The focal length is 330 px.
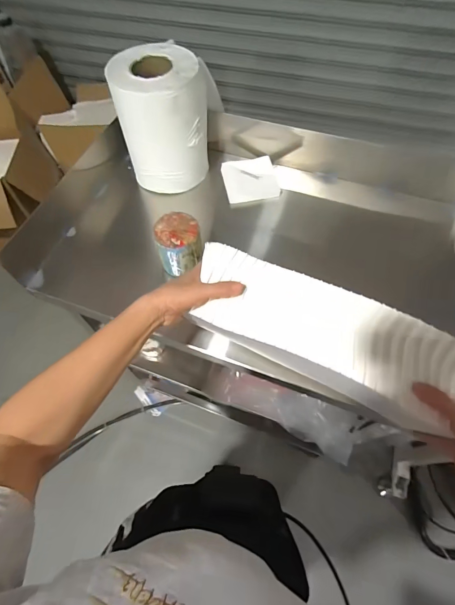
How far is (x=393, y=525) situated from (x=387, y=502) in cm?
6.7

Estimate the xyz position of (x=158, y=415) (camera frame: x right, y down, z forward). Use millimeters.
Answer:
(-287, 470, 1395)

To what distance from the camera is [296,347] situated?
0.44 meters

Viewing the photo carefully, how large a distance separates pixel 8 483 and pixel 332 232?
80.5 centimetres

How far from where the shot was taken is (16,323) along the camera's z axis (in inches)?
64.79

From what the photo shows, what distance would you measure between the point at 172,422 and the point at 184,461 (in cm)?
15.8

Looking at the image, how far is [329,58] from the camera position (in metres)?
2.18

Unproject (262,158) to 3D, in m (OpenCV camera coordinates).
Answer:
(0.083, -0.346, 0.786)

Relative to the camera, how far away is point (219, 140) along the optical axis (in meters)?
0.79

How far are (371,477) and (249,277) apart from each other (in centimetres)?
117.2

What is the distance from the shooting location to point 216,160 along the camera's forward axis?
83.0 cm

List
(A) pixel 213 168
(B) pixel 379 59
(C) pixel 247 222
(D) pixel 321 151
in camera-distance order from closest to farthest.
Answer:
(D) pixel 321 151
(A) pixel 213 168
(C) pixel 247 222
(B) pixel 379 59

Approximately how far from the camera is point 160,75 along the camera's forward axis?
0.58 metres

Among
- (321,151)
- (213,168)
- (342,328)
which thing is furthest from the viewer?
(213,168)

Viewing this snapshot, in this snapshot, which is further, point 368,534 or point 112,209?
point 368,534

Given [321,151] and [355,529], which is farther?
[355,529]

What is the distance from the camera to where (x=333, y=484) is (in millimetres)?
1227

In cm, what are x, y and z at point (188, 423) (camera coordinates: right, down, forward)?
(-16.5, 50.0, 139.4)

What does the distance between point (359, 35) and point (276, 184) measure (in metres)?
2.04

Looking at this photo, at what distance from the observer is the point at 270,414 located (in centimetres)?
91.7

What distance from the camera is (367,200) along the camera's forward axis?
0.79 metres

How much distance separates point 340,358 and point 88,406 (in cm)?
31.0

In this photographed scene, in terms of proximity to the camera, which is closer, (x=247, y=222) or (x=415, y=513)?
(x=247, y=222)
